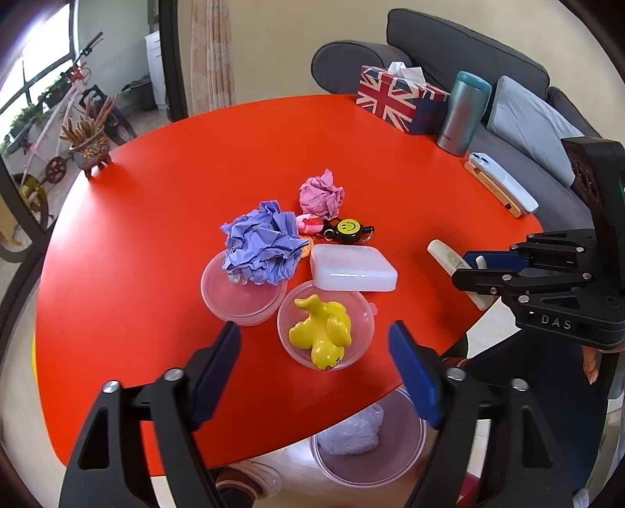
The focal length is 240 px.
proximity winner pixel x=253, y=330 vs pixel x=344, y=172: pixel x=253, y=330
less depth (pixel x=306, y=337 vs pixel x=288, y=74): pixel x=306, y=337
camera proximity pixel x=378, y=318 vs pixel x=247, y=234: pixel x=247, y=234
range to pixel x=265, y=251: 13.9 cm
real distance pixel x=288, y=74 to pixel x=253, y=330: 168.9 cm
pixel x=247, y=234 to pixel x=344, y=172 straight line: 18.0 cm
